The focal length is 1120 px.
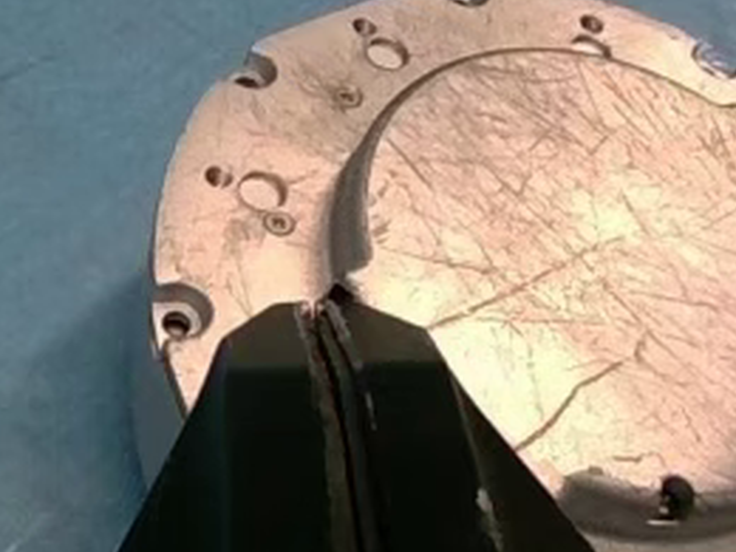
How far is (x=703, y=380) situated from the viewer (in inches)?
4.48

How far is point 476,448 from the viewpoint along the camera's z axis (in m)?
0.077

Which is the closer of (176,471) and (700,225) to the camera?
(176,471)

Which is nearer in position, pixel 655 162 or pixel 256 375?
pixel 256 375

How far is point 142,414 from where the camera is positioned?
0.376 ft

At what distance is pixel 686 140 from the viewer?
13.1 cm

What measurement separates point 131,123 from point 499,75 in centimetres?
6.3

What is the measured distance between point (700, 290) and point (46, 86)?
98mm

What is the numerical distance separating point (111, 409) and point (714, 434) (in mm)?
71

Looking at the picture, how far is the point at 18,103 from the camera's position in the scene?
161mm

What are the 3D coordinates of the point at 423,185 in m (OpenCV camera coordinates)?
(0.005, -0.009, 0.115)

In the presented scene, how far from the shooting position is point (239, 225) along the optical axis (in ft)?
0.373

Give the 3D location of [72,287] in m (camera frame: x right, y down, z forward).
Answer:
(-0.040, 0.002, 0.148)

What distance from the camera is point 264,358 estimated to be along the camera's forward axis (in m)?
0.084

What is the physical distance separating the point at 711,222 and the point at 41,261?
8.4 centimetres

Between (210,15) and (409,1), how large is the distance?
0.052 meters

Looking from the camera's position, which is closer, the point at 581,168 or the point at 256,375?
the point at 256,375

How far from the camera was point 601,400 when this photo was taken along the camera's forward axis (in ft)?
0.357

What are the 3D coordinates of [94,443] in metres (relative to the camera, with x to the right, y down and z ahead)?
(-0.034, 0.021, 0.138)

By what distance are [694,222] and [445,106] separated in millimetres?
29

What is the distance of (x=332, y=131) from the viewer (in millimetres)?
123
